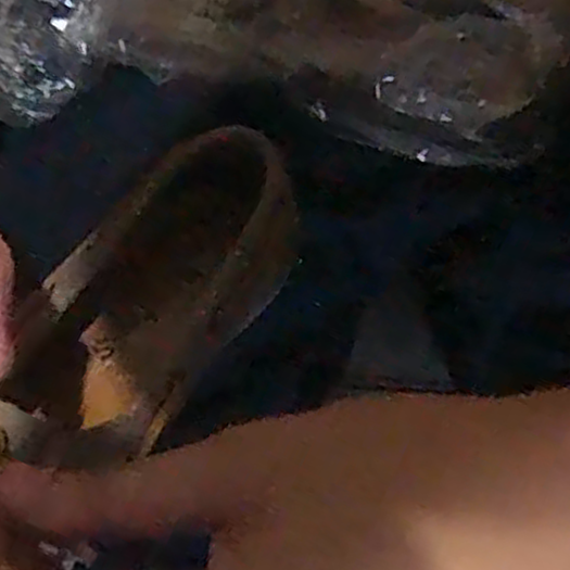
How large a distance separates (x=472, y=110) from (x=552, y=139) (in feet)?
0.125

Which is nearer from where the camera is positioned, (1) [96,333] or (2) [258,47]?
(1) [96,333]

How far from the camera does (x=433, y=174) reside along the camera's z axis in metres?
0.386

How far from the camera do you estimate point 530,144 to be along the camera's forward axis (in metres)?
0.370

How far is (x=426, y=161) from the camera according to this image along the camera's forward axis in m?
0.385

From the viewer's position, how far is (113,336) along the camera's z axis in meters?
0.301

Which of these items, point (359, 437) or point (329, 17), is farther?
point (329, 17)

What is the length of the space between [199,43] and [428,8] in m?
0.103

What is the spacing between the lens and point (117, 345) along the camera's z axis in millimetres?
301

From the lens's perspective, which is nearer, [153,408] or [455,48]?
[153,408]

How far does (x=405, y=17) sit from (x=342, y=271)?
0.122 meters

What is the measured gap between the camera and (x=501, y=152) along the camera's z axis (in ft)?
1.231

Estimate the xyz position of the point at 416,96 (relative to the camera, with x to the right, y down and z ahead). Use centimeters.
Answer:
(6.1, -8.7, 37.0)

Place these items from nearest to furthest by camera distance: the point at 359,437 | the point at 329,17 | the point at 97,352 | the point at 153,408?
the point at 359,437 → the point at 153,408 → the point at 97,352 → the point at 329,17

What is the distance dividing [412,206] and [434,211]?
1.1 centimetres

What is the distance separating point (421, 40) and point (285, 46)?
0.061 m

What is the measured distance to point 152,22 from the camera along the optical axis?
0.357 metres

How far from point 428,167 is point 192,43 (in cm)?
12.5

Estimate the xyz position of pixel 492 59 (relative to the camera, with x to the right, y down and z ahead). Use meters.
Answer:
(0.092, -0.101, 0.358)

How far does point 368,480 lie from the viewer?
0.585 ft

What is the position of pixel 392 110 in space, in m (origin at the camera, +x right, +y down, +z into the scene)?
(0.051, -0.082, 0.377)

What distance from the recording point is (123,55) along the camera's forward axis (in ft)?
1.186

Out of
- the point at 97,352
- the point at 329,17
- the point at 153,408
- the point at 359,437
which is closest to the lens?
the point at 359,437
